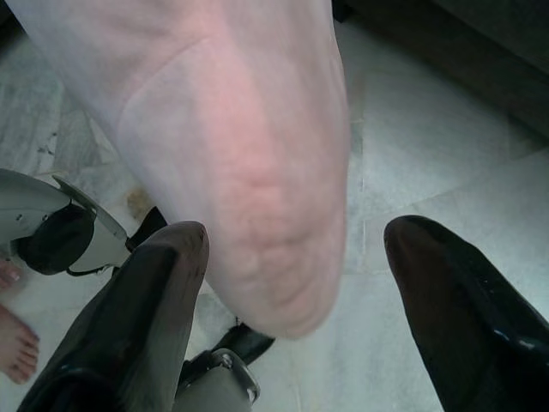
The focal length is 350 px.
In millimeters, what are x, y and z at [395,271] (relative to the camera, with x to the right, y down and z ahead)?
(35, 21, 98)

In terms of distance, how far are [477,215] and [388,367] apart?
331 mm

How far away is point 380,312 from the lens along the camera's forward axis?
62.4cm

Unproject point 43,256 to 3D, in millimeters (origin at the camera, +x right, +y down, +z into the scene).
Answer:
(-234, 60, 349)

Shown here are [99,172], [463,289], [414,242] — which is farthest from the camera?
[99,172]

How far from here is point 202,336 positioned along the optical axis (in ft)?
2.19

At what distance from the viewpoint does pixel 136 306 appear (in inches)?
2.42

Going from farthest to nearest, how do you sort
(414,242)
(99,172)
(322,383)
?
(99,172), (322,383), (414,242)

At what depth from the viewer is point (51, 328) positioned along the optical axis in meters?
0.70

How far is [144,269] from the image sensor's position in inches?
2.74

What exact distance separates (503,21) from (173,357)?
0.59 meters

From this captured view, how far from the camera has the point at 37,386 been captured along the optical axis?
5.5cm

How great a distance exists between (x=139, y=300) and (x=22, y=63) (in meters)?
1.09

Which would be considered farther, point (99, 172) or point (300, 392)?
point (99, 172)

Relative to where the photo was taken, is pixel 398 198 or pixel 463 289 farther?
pixel 398 198

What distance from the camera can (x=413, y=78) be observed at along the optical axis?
80.0cm

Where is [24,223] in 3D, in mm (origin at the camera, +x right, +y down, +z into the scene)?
(-237, 25, 326)

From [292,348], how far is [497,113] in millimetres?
655

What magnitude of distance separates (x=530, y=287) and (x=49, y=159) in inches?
41.06

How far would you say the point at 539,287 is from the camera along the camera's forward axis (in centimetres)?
61.2

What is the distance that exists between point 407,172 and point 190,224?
66.6cm

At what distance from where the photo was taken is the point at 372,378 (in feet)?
1.97
